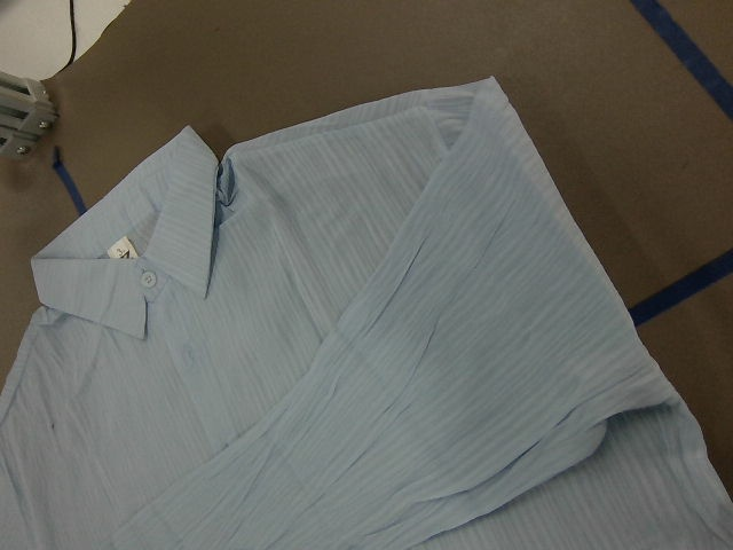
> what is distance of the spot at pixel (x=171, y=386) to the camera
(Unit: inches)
15.9 in
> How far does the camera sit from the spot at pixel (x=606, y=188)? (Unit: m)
0.285 m
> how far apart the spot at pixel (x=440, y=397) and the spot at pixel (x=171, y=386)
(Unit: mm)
212 mm
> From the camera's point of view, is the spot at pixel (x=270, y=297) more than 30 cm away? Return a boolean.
True
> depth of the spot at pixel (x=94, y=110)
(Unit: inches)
17.2 in
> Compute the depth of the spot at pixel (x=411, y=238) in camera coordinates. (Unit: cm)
32.7 cm
